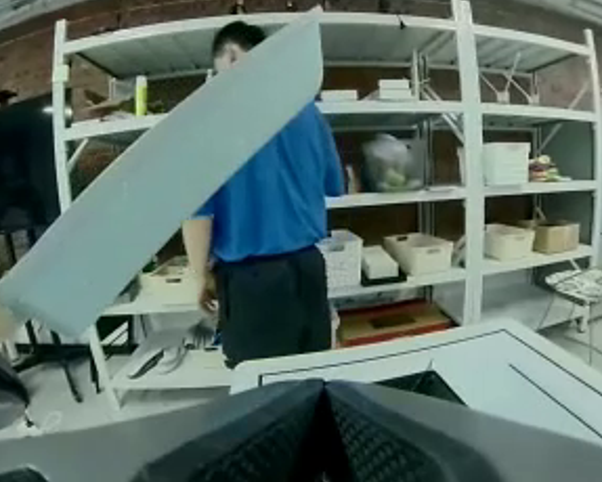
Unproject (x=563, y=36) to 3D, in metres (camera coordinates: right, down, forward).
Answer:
(2.238, -1.756, 1.906)

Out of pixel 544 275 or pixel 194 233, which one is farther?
pixel 544 275

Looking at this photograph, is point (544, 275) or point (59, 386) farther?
point (544, 275)

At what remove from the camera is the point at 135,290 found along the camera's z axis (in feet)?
5.154

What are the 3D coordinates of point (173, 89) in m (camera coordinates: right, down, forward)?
(-0.837, -0.974, 1.860)

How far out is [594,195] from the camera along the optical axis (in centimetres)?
152.9

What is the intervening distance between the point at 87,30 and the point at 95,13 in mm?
135

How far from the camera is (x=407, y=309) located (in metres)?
1.937

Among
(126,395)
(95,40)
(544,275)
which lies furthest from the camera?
(544,275)

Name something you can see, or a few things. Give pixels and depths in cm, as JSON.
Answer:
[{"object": "tilted pan", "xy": [170, 185], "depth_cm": 11.6}]

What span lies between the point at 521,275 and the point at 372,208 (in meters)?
1.427

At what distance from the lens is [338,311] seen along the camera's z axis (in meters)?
2.004

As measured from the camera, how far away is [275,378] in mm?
546

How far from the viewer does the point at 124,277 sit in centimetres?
12.0

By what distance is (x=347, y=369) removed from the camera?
550mm

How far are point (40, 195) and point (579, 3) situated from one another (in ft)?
13.478

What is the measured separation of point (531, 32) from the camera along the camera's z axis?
1.898 meters

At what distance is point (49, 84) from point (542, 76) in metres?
3.805
